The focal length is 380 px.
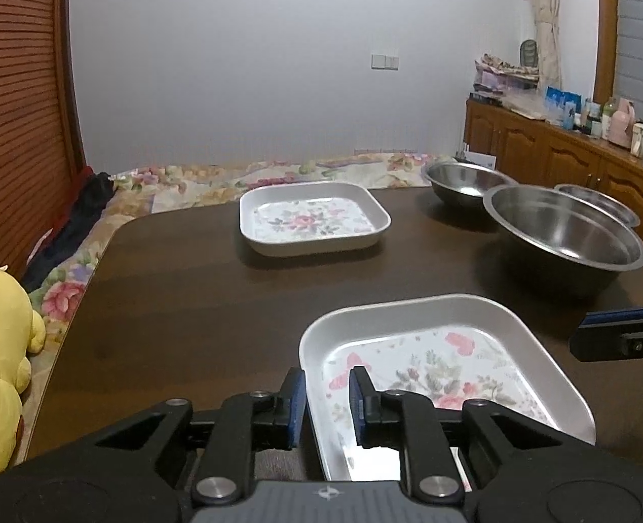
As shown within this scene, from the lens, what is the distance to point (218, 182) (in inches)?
50.88

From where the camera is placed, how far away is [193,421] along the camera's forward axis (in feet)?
0.293

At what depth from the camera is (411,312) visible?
0.766 feet

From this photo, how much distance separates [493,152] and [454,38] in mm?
756

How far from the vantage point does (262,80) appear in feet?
6.156

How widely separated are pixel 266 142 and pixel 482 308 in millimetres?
1997

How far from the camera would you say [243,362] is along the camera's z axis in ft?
0.747

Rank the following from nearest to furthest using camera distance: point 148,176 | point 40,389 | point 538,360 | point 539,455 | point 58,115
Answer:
point 539,455 → point 538,360 → point 40,389 → point 58,115 → point 148,176

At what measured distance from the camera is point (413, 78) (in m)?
1.999

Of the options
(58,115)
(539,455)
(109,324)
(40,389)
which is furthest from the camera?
(58,115)

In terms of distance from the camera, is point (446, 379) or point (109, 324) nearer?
point (446, 379)

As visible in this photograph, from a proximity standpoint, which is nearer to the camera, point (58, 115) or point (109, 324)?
point (109, 324)

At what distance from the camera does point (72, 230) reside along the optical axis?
0.867 meters

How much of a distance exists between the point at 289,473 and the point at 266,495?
0.118m

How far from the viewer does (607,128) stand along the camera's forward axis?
1.332m

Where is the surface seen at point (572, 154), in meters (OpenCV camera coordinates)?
(1.083, -0.491, 1.343)

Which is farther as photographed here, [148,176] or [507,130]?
[507,130]

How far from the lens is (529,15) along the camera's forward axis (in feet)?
5.729

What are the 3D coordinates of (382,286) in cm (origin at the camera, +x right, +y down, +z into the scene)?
(4.9, 2.0, 30.0)

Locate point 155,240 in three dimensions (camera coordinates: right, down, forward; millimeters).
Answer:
(-178, -25, 379)

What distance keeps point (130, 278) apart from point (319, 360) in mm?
208

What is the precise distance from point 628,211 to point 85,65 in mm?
2333

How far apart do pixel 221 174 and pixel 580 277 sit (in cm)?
129.5
